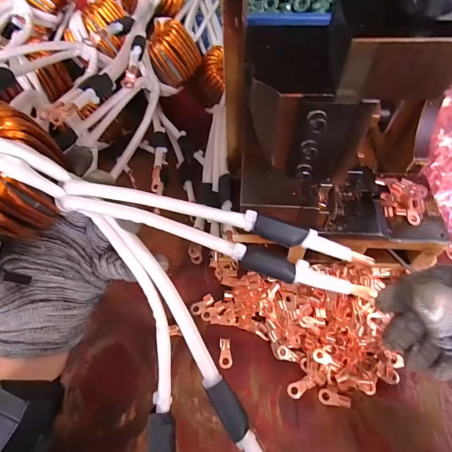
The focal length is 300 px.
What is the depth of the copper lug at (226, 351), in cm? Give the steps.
Endpoints: (225, 338), (225, 369)
Actual size ≈ 2.8 cm
Size in pixels = 369 − 338 = 31 px
Depth = focal length × actual size ÷ size in pixels = 300 × 2.8 ÷ 31 = 27.1 cm
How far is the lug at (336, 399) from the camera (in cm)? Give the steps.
Endpoints: (318, 395), (351, 400)
Actual size ≈ 2.8 cm
Size in pixels = √((351 − 318)² + (400 − 395)²) = 33 px
Depth = focal length × actual size ÷ size in pixels = 300 × 2.8 ÷ 33 = 25.5 cm
